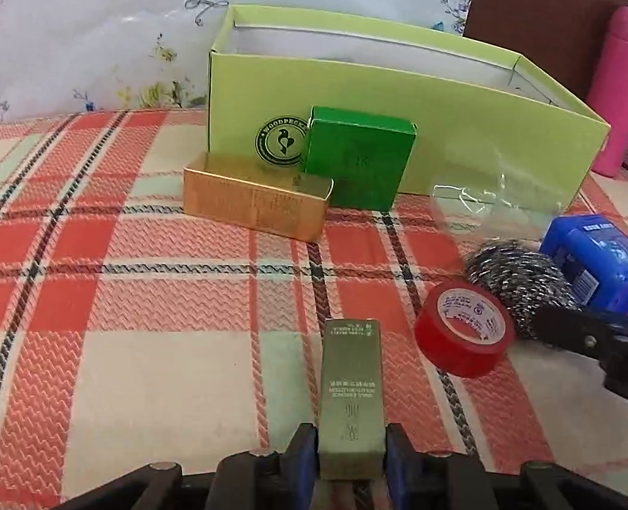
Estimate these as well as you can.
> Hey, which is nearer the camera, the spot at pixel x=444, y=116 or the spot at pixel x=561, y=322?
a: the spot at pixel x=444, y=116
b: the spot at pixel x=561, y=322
b
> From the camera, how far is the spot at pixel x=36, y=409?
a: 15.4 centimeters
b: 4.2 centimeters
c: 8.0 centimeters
a
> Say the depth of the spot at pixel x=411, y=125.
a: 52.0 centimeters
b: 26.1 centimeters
b
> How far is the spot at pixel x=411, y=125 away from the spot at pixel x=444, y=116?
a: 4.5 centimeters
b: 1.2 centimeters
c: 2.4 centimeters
c
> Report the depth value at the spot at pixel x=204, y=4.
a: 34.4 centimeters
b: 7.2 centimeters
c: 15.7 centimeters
a
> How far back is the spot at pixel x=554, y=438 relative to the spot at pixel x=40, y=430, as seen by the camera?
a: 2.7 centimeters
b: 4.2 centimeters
a
